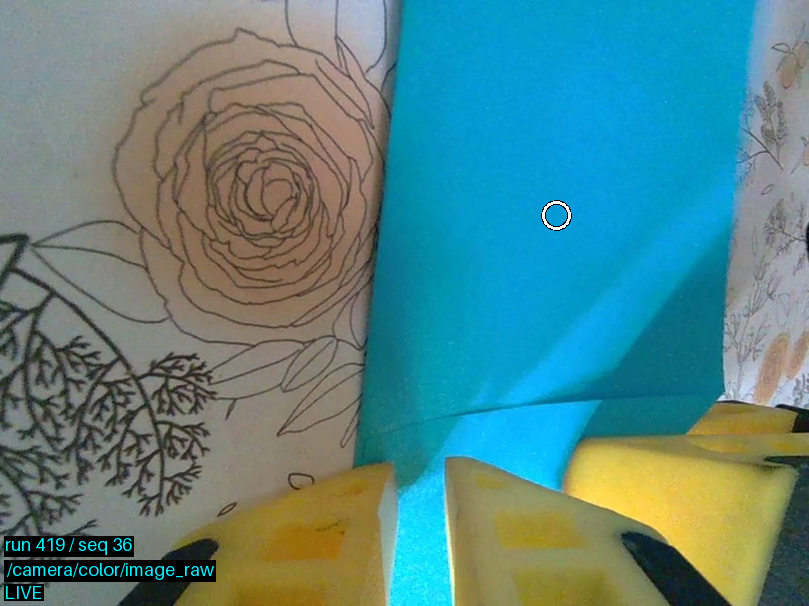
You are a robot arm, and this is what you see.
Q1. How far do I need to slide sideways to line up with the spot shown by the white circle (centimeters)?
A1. 2.9 cm right, roughly.

